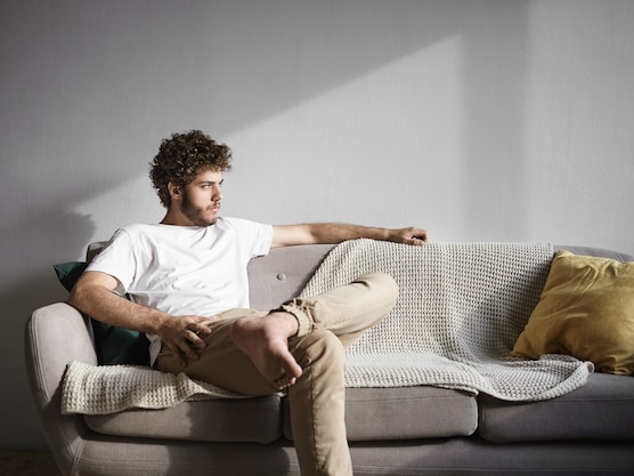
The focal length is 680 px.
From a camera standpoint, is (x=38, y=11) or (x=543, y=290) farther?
(x=38, y=11)

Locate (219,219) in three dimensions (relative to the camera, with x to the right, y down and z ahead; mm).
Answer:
(-347, -65, 2419)

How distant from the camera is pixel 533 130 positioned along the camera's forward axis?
8.58 feet

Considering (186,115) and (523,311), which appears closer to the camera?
(523,311)

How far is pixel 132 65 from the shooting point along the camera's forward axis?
2738 millimetres

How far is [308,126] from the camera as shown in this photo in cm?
268

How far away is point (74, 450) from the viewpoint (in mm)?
1803

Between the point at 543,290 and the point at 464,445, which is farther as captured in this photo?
the point at 543,290

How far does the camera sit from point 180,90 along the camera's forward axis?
2.73 meters

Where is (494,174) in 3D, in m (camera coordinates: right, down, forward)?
(0.68, -0.25, 2.63)

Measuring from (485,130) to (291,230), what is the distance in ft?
2.78

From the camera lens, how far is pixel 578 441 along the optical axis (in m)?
1.80

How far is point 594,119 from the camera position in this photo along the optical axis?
2.59 metres

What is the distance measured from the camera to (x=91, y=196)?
108 inches

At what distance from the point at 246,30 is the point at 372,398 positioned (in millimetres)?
1612

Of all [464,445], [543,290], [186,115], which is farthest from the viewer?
[186,115]

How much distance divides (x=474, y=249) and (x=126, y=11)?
1665mm

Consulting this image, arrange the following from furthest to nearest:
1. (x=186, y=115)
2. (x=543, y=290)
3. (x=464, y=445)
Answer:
(x=186, y=115)
(x=543, y=290)
(x=464, y=445)

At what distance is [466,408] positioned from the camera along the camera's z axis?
1.76 meters

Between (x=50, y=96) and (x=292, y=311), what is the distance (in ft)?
5.51

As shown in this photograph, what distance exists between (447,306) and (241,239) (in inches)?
29.4

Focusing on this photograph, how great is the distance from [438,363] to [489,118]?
3.58 feet

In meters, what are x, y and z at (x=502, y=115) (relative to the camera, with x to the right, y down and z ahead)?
(0.71, -0.47, 2.63)
